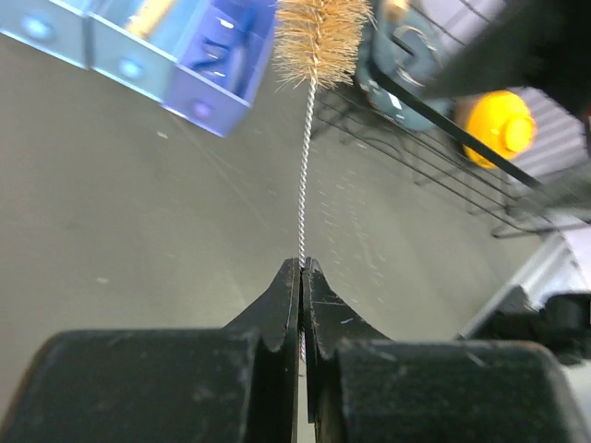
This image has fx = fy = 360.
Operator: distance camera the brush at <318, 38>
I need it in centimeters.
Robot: ~10.8 cm
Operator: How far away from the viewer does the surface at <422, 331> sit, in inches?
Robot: ~19.5 in
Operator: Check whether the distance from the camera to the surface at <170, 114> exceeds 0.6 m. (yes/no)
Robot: no
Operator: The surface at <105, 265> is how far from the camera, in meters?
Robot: ~0.328 m
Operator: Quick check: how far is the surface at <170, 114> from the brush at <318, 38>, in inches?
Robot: ~12.9 in
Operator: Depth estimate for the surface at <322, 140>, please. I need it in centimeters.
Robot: ~49.0 cm
